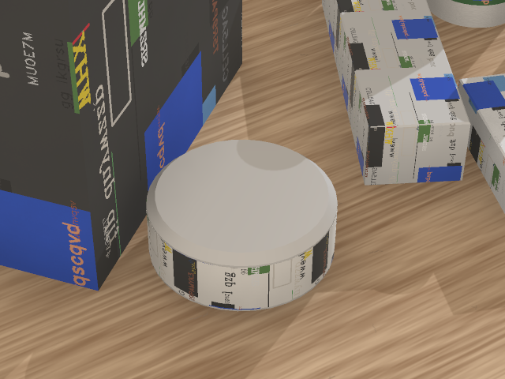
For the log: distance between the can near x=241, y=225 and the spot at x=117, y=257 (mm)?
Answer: ~67 millimetres
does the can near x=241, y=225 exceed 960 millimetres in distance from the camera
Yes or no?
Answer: no
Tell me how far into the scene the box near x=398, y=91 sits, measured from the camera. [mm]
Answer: ~609 millimetres
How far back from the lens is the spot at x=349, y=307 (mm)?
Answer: ~547 millimetres
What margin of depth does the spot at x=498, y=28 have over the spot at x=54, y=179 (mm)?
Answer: ~201 millimetres
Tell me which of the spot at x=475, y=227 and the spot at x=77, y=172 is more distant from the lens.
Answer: the spot at x=475, y=227
